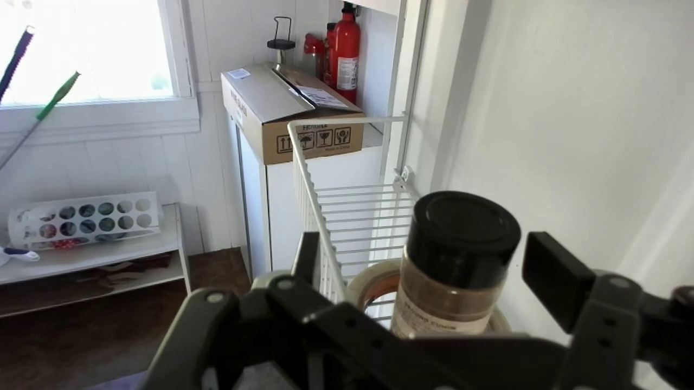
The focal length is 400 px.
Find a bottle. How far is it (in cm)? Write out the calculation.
Position in the image: (463, 237)
Edges: (403, 257), (503, 281)
Size in the image = √((503 - 403)² + (281 - 257)²) = 103 px
Physical size ≈ 4.3 cm
Distance = focal length × physical size / size in the image = 400 × 4.3 / 103 = 16.7 cm
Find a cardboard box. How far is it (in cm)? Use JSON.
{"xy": [273, 95], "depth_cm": 102.6}
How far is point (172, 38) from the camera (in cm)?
124.7
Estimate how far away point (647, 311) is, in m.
0.11
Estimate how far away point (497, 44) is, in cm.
26.1
